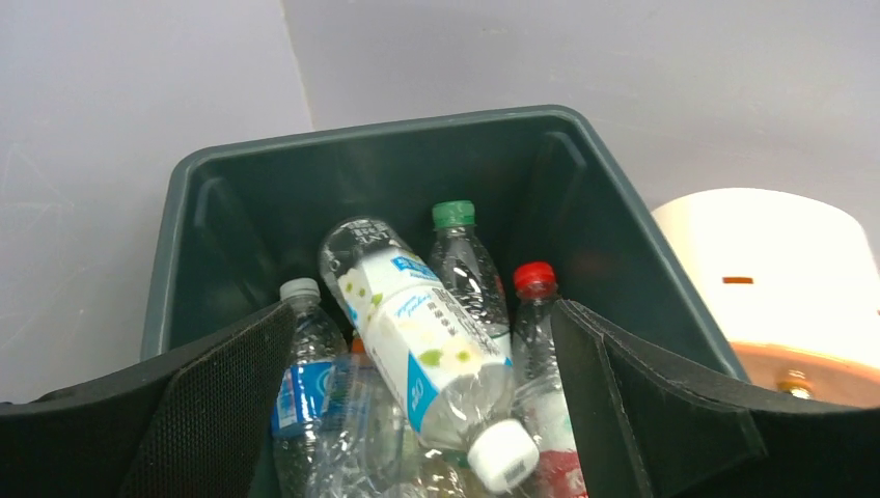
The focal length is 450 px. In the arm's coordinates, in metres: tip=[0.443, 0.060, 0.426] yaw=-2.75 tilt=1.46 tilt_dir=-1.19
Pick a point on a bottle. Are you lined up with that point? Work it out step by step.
Bottle: pixel (444, 367)
Going straight down, the gripper lands at: (418, 389)
Error right in the image ≈ 0.013 m
Error up in the image ≈ 0.009 m
Image right, in the arm's axes = (cos(yaw), sin(yaw)) = (cos(-2.75), sin(-2.75)) = (-0.924, -0.382)
Image up, in the arm's axes = (-sin(yaw), cos(yaw)) = (0.382, -0.924)
Move = error right × image right + error up × image up = 0.013 × (-0.924, -0.382) + 0.009 × (0.382, -0.924) = (-0.009, -0.013) m
Target = tip + move = (0.443, 0.060) + (-0.009, -0.013) = (0.434, 0.047) m
Length of the move = √((-0.009)² + (-0.013)²) = 0.016 m
Lined up (within 0.02 m)? 0.016 < 0.02, so yes
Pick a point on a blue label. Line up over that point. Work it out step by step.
Blue label: pixel (298, 410)
Going straight down, the gripper lands at: (418, 389)
Error right in the image ≈ -0.082 m
Error up in the image ≈ 0.017 m (as if seen from straight overhead; perspective puts the point's pixel below the landing spot)
Image right, in the arm's axes = (cos(yaw), sin(yaw)) = (cos(-2.75), sin(-2.75)) = (-0.924, -0.382)
Image up, in the arm's axes = (-sin(yaw), cos(yaw)) = (0.382, -0.924)
Move = error right × image right + error up × image up = -0.082 × (-0.924, -0.382) + 0.017 × (0.382, -0.924) = (0.082, 0.016) m
Target = tip + move = (0.443, 0.060) + (0.082, 0.016) = (0.525, 0.076) m
Length of the move = √(0.082² + 0.016²) = 0.084 m
Lined up already (within 0.02 m)? 0.084 ≥ 0.02, so no
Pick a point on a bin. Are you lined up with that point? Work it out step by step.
Bin: pixel (260, 194)
Going straight down, the gripper lands at: (418, 389)
Error right in the image ≈ -0.108 m
Error up in the image ≈ 0.135 m
Image right, in the arm's axes = (cos(yaw), sin(yaw)) = (cos(-2.75), sin(-2.75)) = (-0.924, -0.382)
Image up, in the arm's axes = (-sin(yaw), cos(yaw)) = (0.382, -0.924)
Move = error right × image right + error up × image up = -0.108 × (-0.924, -0.382) + 0.135 × (0.382, -0.924) = (0.151, -0.083) m
Target = tip + move = (0.443, 0.060) + (0.151, -0.083) = (0.594, -0.023) m
Length of the move = √(0.151² + (-0.083)²) = 0.172 m
Lined up (within 0.02 m)? 0.172 ≥ 0.02, so no
